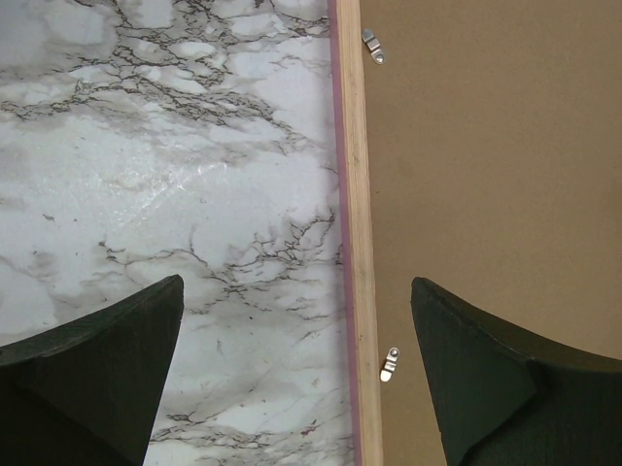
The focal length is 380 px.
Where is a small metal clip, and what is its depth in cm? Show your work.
Pixel: (370, 39)
Edge pixels: (365, 29), (382, 62)
Span in pixels = √((382 − 365)² + (62 − 29)²) = 37 px
Actual span ≈ 2.5 cm
Distance from the camera = focal length × actual span ÷ span in pixels = 380 × 2.5 ÷ 37 = 25.7 cm
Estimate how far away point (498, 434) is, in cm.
8.0
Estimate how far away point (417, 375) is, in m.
0.27
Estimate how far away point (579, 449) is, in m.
0.06
